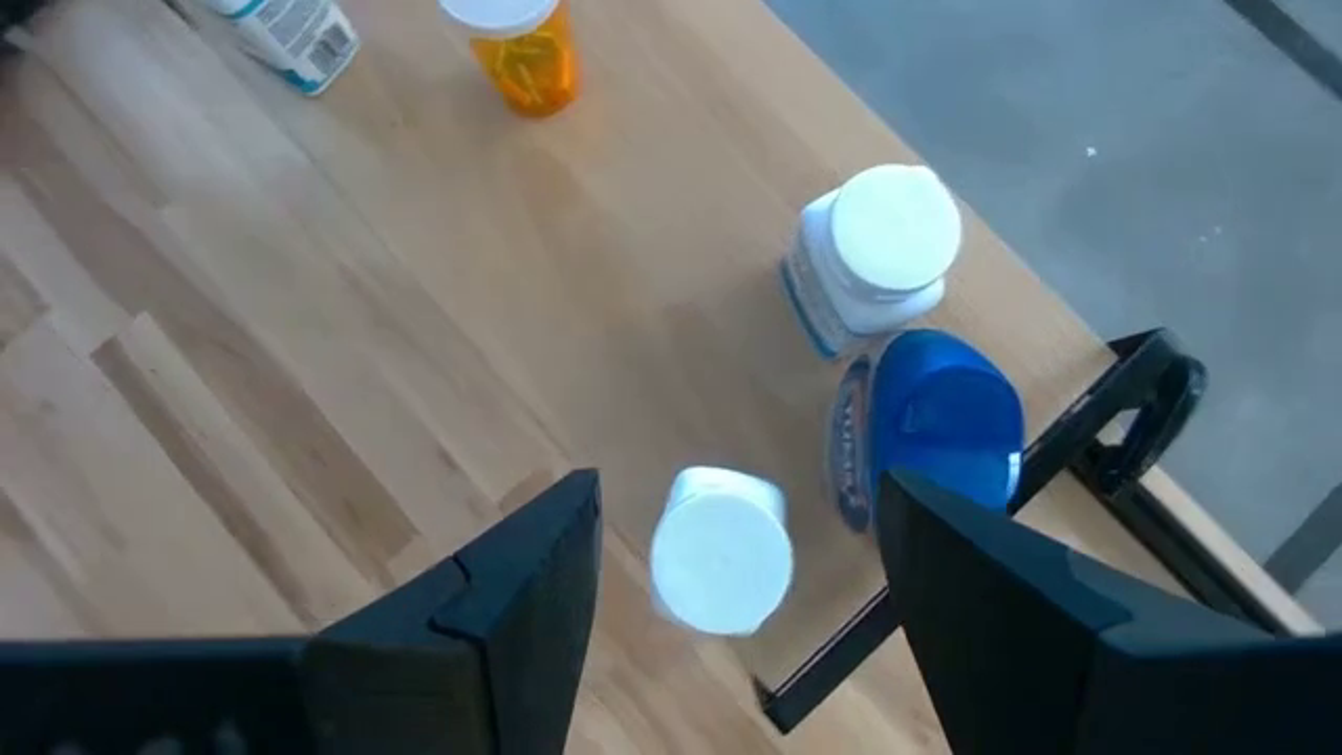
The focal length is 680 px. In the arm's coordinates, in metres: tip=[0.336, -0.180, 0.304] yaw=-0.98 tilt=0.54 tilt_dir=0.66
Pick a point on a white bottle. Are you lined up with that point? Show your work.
White bottle: at (873, 252)
Where the gripper would land: (732, 499)
Gap right in the picture ≈ 0.042 m
Gap up in the picture ≈ 0.072 m
Picture right, in the arm's axes = (cos(yaw), sin(yaw)) = (cos(-0.98), sin(-0.98)) = (0.557, -0.830)
Picture up, in the arm's axes = (-sin(yaw), cos(yaw)) = (0.830, 0.557)
Move = gap right · picture right + gap up · picture up = 0.042 · (0.557, -0.830) + 0.072 · (0.830, 0.557) = (0.083, 0.005) m
Goal = tip + move = (0.336, -0.180) + (0.083, 0.005) = (0.419, -0.175) m
Length of the move = √(0.083² + 0.005²) = 0.083 m
Lined up (within 0.02 m)? 0.083 ≥ 0.02, so no
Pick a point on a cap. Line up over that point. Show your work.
Cap: at (720, 537)
Where the gripper would land: (732, 499)
Gap right in the picture ≈ -0.004 m
Gap up in the picture ≈ -0.011 m
Picture right, in the arm's axes = (cos(yaw), sin(yaw)) = (cos(-0.98), sin(-0.98)) = (0.557, -0.830)
Picture up, in the arm's axes = (-sin(yaw), cos(yaw)) = (0.830, 0.557)
Move = gap right · picture right + gap up · picture up = -0.004 · (0.557, -0.830) + (-0.011) · (0.830, 0.557) = (-0.011, -0.003) m
Goal = tip + move = (0.336, -0.180) + (-0.011, -0.003) = (0.325, -0.183) m
Length of the move = √((-0.011)² + (-0.003)²) = 0.011 m
Already lined up (within 0.02 m)? 0.011 < 0.02, so yes
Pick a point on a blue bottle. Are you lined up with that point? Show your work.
Blue bottle: at (925, 418)
Where the gripper would land: (732, 499)
Gap right in the picture ≈ 0.053 m
Gap up in the picture ≈ 0.022 m
Picture right, in the arm's axes = (cos(yaw), sin(yaw)) = (cos(-0.98), sin(-0.98)) = (0.557, -0.830)
Picture up, in the arm's axes = (-sin(yaw), cos(yaw)) = (0.830, 0.557)
Move = gap right · picture right + gap up · picture up = 0.053 · (0.557, -0.830) + 0.022 · (0.830, 0.557) = (0.048, -0.032) m
Goal = tip + move = (0.336, -0.180) + (0.048, -0.032) = (0.384, -0.212) m
Length of the move = √(0.048² + (-0.032)²) = 0.058 m
Lined up (within 0.02 m)? 0.058 ≥ 0.02, so no
